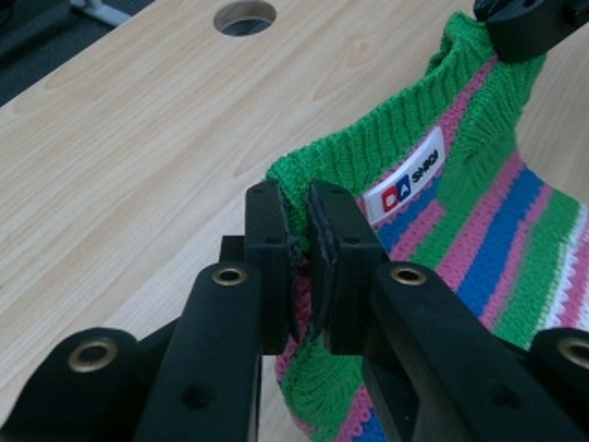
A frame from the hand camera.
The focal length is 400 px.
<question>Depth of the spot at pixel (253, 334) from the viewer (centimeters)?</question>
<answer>6.1 centimeters</answer>
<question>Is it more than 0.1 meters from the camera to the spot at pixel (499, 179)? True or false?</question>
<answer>True</answer>
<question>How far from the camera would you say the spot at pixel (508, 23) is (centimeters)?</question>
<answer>13.1 centimeters</answer>
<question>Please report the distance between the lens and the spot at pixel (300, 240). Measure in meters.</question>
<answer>0.100 meters</answer>
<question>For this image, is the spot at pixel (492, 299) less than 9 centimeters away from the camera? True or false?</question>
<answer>False</answer>
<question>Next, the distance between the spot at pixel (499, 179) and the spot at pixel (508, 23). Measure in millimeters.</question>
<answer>86 millimeters</answer>
